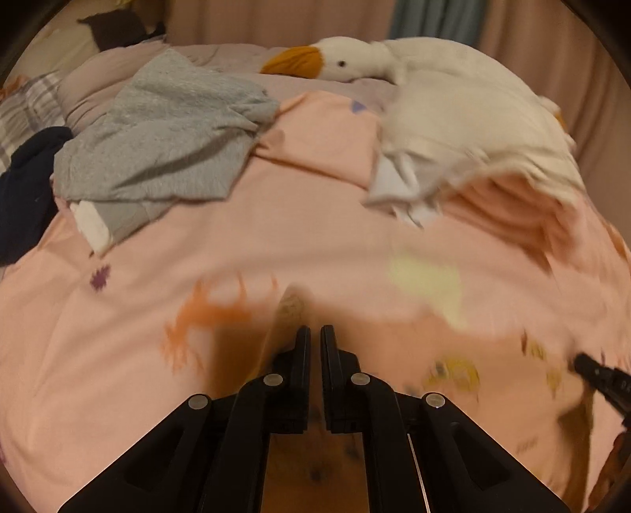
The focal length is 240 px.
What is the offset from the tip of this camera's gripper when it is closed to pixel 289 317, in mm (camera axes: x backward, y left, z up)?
(-8, 14, 8)

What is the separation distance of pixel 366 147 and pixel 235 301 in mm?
202

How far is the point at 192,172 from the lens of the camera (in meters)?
0.196

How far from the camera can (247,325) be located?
0.134m

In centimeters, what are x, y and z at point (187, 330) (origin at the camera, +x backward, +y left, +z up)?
(-12.8, 7.6, -3.5)

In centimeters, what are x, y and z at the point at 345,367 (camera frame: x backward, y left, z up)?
(-9.1, -1.2, -3.8)

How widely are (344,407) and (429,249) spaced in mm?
158

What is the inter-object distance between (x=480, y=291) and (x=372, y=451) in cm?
17.2

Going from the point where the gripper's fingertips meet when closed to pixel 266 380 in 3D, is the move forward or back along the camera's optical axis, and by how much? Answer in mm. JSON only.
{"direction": "back", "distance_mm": 54}

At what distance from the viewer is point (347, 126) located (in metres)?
0.232

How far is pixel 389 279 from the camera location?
0.160 meters

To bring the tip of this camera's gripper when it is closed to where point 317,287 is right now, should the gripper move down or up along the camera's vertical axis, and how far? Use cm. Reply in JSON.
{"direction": "up", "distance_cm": 2.5}

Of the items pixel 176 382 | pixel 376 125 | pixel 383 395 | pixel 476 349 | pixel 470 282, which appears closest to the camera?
pixel 383 395

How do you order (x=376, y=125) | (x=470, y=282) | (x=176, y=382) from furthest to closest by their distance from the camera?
1. (x=376, y=125)
2. (x=470, y=282)
3. (x=176, y=382)

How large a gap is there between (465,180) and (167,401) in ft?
0.921

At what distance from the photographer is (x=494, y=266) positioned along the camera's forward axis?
18.9 cm

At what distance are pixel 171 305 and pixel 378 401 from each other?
0.131 meters

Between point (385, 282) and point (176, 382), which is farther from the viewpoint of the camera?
point (385, 282)

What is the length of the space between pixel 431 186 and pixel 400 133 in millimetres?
61

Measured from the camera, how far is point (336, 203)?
221 mm

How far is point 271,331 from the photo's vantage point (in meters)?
0.131

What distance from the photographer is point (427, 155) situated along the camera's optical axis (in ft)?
0.599

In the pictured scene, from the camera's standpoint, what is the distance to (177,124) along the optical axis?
0.622 feet

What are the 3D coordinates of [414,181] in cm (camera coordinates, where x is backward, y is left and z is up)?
(-19.6, -9.0, 8.1)

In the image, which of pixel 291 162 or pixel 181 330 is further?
pixel 291 162

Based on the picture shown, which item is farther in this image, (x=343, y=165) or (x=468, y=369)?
(x=343, y=165)

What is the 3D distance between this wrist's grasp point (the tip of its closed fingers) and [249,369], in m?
0.041
